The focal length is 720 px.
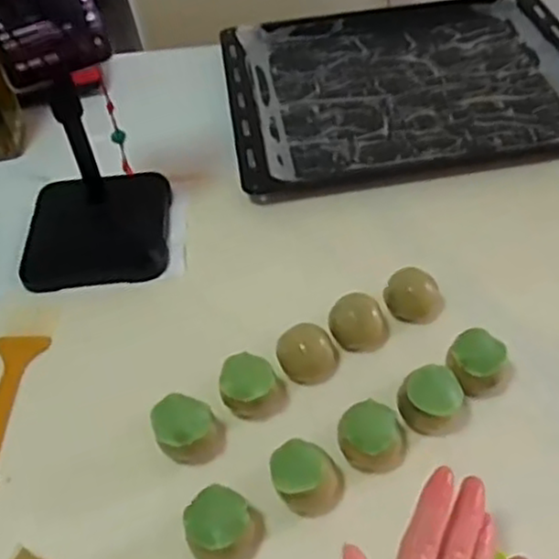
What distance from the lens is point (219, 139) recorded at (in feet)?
2.27

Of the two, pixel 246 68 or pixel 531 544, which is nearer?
pixel 531 544

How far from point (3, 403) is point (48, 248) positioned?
0.14 metres

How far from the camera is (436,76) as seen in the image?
30.21 inches

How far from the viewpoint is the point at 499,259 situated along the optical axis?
1.928 feet

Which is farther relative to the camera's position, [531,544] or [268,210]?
[268,210]

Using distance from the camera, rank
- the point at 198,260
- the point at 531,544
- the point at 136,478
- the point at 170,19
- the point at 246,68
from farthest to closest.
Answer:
the point at 170,19
the point at 246,68
the point at 198,260
the point at 136,478
the point at 531,544

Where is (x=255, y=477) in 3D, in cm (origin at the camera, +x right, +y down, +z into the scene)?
(-1.5, 12.9, 48.7)

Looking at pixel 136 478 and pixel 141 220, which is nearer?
pixel 136 478

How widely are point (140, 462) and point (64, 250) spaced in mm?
203

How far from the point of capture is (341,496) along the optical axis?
465mm

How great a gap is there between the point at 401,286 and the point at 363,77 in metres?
0.32

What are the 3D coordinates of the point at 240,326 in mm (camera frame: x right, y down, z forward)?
(-31, 36, 577)

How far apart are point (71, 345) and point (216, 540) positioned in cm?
20.6

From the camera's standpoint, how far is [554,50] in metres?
0.76

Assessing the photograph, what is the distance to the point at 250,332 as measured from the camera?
574 millimetres

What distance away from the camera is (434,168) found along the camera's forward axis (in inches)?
26.04

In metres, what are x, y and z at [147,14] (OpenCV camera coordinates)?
(-0.208, -0.419, 1.101)

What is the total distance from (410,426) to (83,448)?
228 millimetres

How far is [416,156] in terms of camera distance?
2.226 ft

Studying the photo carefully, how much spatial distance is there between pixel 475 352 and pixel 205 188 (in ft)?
0.96

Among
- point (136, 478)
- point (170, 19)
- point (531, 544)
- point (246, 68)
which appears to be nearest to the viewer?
point (531, 544)

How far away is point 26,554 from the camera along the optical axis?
45.1 centimetres
